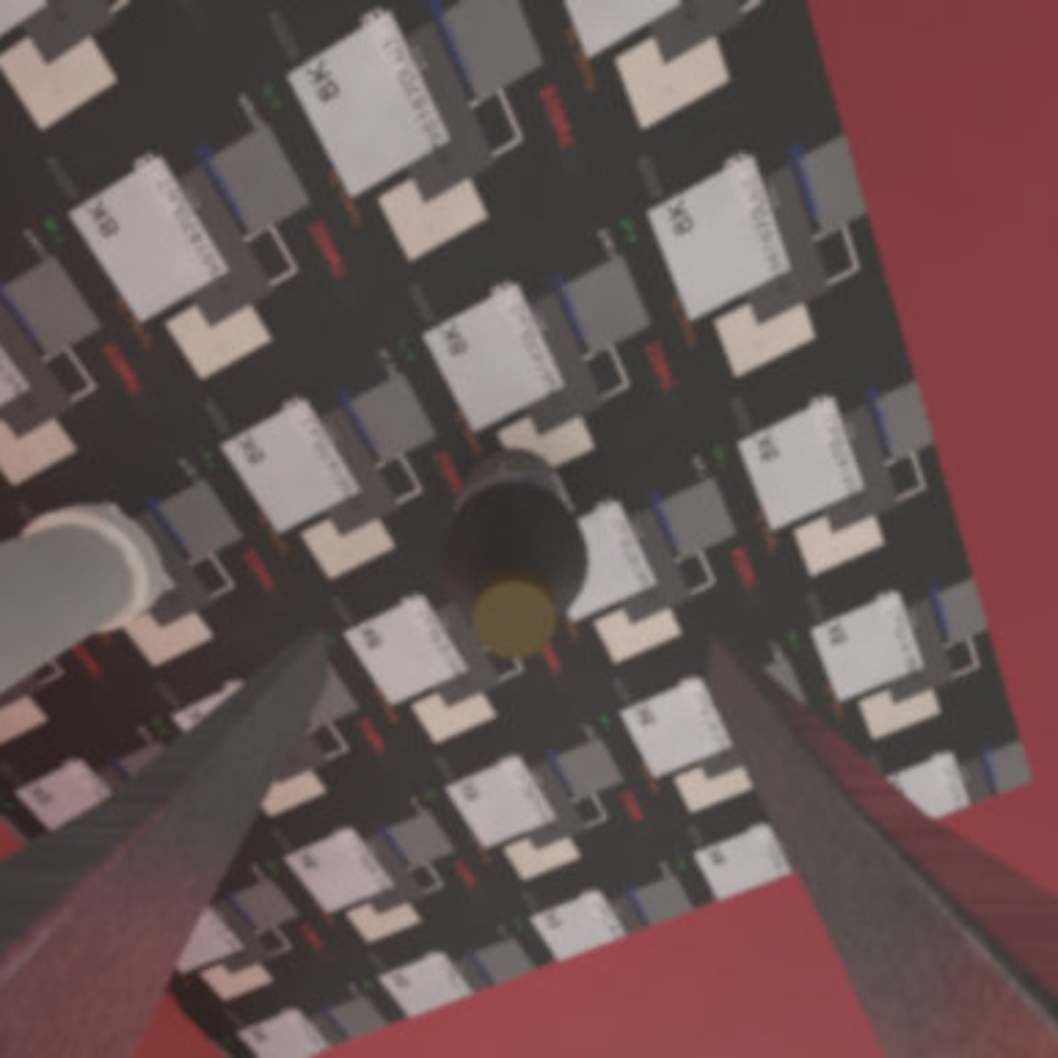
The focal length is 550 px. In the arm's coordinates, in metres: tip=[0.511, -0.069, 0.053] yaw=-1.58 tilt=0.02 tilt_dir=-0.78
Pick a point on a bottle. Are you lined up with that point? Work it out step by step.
Bottle: pixel (513, 541)
Spot straight below the gripper: (515, 553)
Gap right in the picture ≈ -0.001 m
Gap up in the picture ≈ 0.003 m
Picture right, in the arm's axes = (cos(yaw), sin(yaw)) = (cos(-1.58), sin(-1.58)) = (-0.009, -1.000)
Picture up, in the arm's axes = (-sin(yaw), cos(yaw)) = (1.000, -0.009)
Move = gap right × picture right + gap up × picture up = -0.001 × (-0.009, -1.000) + 0.003 × (1.000, -0.009) = (0.003, 0.001) m
Goal = tip + move = (0.511, -0.069) + (0.003, 0.001) = (0.514, -0.068) m
Distance to move = √(0.003² + 0.001²) = 0.003 m
Lined up (within 0.02 m)? 0.003 < 0.02, so yes
